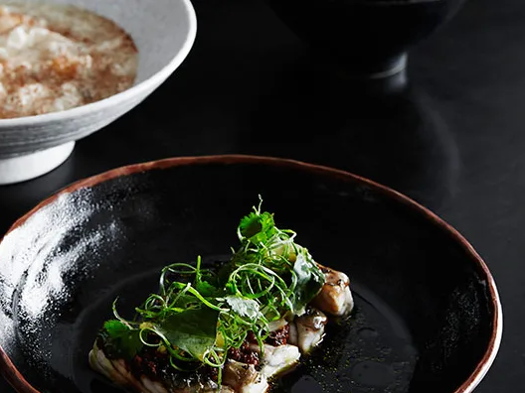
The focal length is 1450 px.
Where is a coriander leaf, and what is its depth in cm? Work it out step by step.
Location: (305, 280)
Edge pixels: (302, 312), (307, 251)
Apparent size = sqrt((307 - 302)^2 + (312 - 251)^2) = 61 px
Actual size ≈ 3.0 cm
Depth = focal length * actual size / apparent size = 1450 * 3.0 / 61 = 71.3 cm
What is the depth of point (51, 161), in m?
0.854
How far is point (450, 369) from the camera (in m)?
0.674
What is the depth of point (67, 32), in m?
0.898
